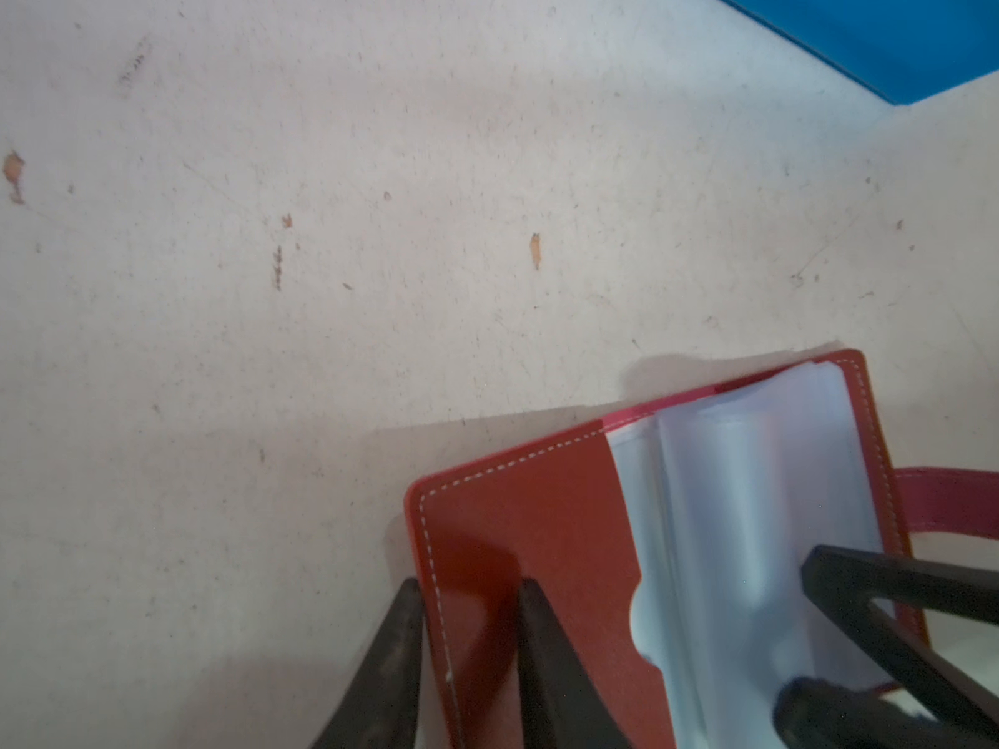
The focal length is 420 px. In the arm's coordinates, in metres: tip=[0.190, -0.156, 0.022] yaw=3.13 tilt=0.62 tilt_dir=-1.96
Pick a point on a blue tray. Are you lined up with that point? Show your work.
Blue tray: at (918, 45)
Spot straight below the gripper: (465, 607)
Error right in the image ≈ 0.146 m
Error up in the image ≈ 0.150 m
Image right, in the arm's axes = (cos(yaw), sin(yaw)) = (cos(3.13), sin(3.13)) = (-1.000, 0.012)
Image up, in the arm's axes = (-sin(yaw), cos(yaw)) = (-0.012, -1.000)
Move = error right * image right + error up * image up = 0.146 * (-1.000, 0.012) + 0.150 * (-0.012, -1.000) = (-0.148, -0.148) m
Goal = tip + move = (0.190, -0.156) + (-0.148, -0.148) = (0.042, -0.304) m
Length of the move = sqrt((-0.148)^2 + (-0.148)^2) = 0.209 m
Lined up (within 0.02 m)? 0.209 >= 0.02, so no
